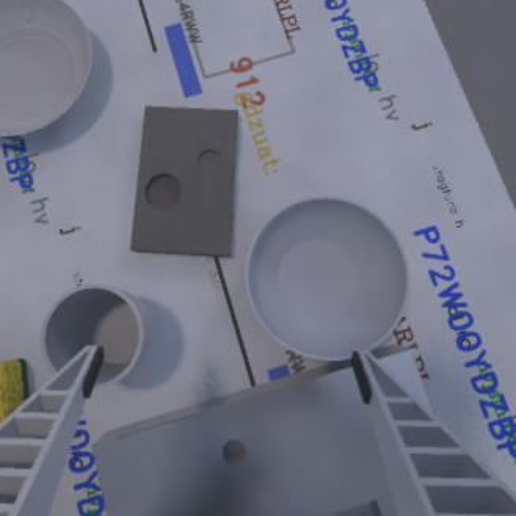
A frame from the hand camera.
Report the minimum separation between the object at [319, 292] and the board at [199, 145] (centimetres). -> 1.4 centimeters
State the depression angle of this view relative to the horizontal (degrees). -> 84 deg
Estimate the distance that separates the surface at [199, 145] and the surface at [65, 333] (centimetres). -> 12.9 centimeters
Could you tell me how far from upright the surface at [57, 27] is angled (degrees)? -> 51 deg
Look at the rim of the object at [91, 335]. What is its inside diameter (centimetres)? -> 4.4 centimeters
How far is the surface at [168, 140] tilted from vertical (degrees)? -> 90 deg
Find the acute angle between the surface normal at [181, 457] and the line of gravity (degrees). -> 0 deg
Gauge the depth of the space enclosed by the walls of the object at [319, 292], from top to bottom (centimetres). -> 2.8 centimeters
